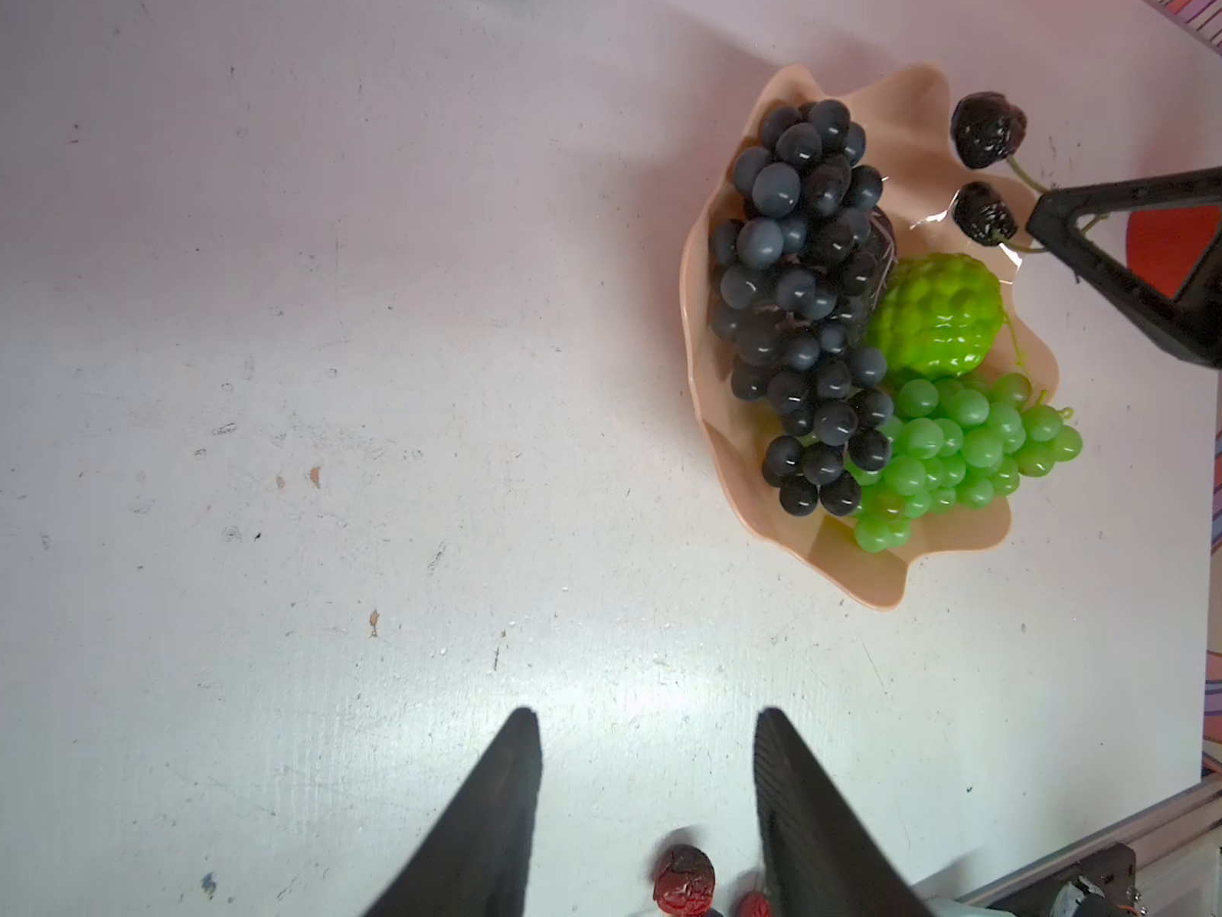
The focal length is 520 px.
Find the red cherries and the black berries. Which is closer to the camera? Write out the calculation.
Red cherries: pixel (683, 880), depth ~ 27.1 cm
Black berries: pixel (987, 129), depth ~ 21.1 cm
Comparison: 21.1 < 27.1
Closer: black berries
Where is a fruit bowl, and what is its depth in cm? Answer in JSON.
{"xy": [886, 583], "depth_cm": 26.3}
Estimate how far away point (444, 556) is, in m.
0.23
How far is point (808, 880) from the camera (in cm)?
6.7
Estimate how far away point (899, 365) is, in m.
0.28
